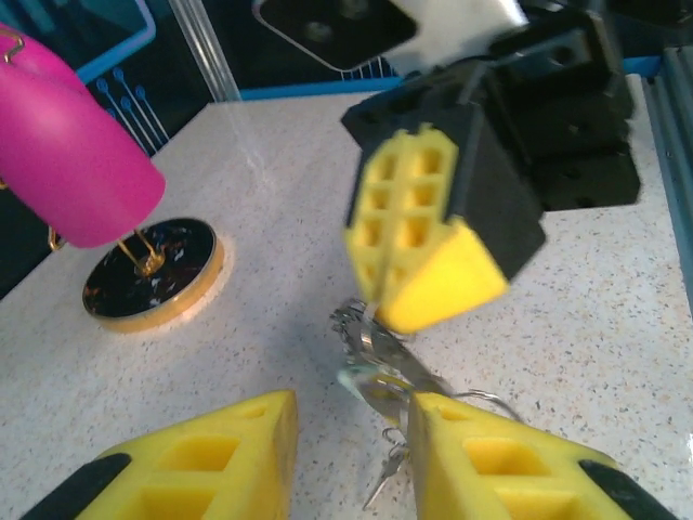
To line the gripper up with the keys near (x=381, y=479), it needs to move 1.9 cm right.
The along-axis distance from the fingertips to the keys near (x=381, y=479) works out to 11.0 cm.
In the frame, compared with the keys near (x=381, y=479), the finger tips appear higher.
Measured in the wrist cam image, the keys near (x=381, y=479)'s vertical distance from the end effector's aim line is 17.7 cm down.
